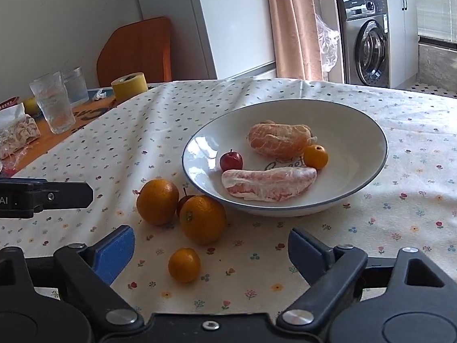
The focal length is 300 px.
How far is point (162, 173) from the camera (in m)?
0.360
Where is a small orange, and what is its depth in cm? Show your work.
Pixel: (157, 200)
Edge pixels: (150, 223), (164, 179)
Apparent size = √((164 - 150)² + (223 - 179)²) = 46 px
True size ≈ 4.2 cm
Distance from the camera = focal length · true size / apparent size = 300 · 4.2 / 46 = 27.4 cm
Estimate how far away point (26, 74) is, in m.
1.176
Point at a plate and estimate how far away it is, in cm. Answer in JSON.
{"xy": [355, 143], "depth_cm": 29.0}
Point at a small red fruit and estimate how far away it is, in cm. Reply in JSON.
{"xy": [232, 159], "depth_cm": 30.8}
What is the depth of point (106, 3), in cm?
128.3
